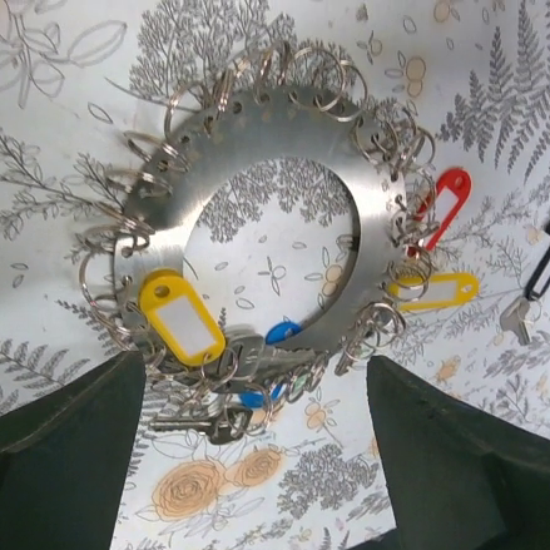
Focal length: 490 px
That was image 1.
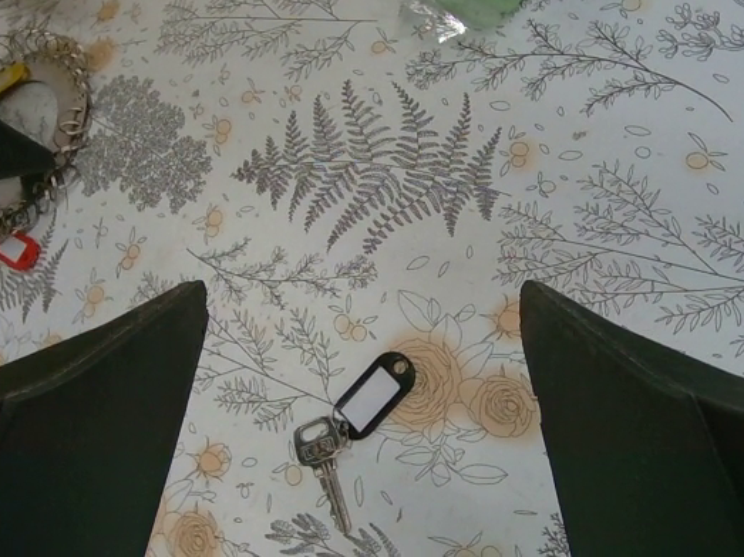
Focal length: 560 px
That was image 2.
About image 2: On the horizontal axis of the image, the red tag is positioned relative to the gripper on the left.
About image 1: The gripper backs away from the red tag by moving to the left.
